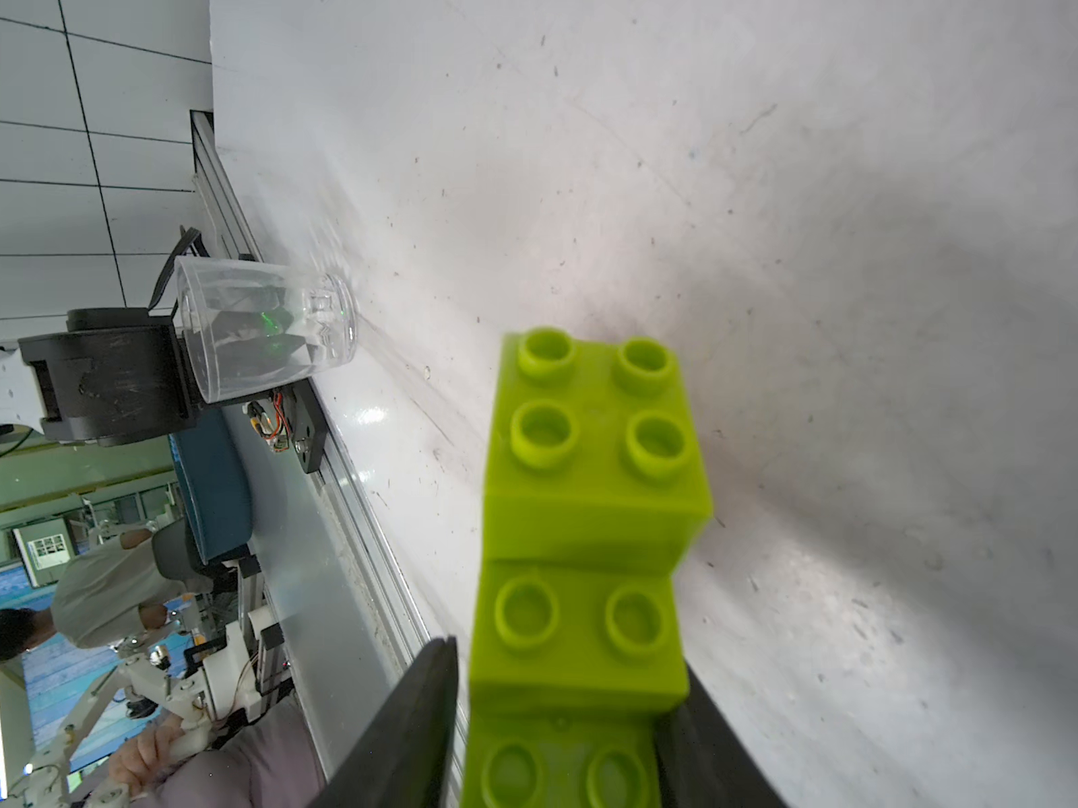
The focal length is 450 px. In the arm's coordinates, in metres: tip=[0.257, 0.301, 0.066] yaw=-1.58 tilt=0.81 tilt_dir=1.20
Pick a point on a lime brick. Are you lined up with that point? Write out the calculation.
Lime brick: at (577, 646)
Where the gripper would land, going straight down: (678, 560)
Offset right in the picture ~ 0.020 m, ignoring height (the point only appears left of the landing spot because of the viewpoint)
Offset up in the picture ~ 0.023 m, ignoring height (the point only appears below the landing spot because of the viewpoint)
Picture right, in the arm's axes = (cos(yaw), sin(yaw)) = (cos(-1.58), sin(-1.58)) = (-0.009, -1.000)
Picture up, in the arm's axes = (-sin(yaw), cos(yaw)) = (1.000, -0.009)
Move = offset right * picture right + offset up * picture up = 0.020 * (-0.009, -1.000) + 0.023 * (1.000, -0.009) = (0.023, -0.020) m
Target = tip + move = (0.257, 0.301) + (0.023, -0.020) = (0.280, 0.281) m
Length of the move = sqrt(0.023**2 + (-0.020)**2) = 0.030 m
Lined up (within 0.02 m)? 0.030 >= 0.02, so no
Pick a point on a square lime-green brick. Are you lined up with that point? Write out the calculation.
Square lime-green brick: at (555, 761)
Where the gripper would land, going straight down: (678, 560)
Offset right in the picture ~ 0.019 m, ignoring height (the point only appears left of the landing spot because of the viewpoint)
Offset up in the picture ~ 0.005 m, ignoring height (the point only appears below the landing spot because of the viewpoint)
Picture right, in the arm's axes = (cos(yaw), sin(yaw)) = (cos(-1.58), sin(-1.58)) = (-0.009, -1.000)
Picture up, in the arm's axes = (-sin(yaw), cos(yaw)) = (1.000, -0.009)
Move = offset right * picture right + offset up * picture up = 0.019 * (-0.009, -1.000) + 0.005 * (1.000, -0.009) = (0.005, -0.019) m
Target = tip + move = (0.257, 0.301) + (0.005, -0.019) = (0.262, 0.282) m
Length of the move = sqrt(0.005**2 + (-0.019)**2) = 0.01965 m
Lined up (within 0.02 m)? 0.01965 < 0.02, so yes
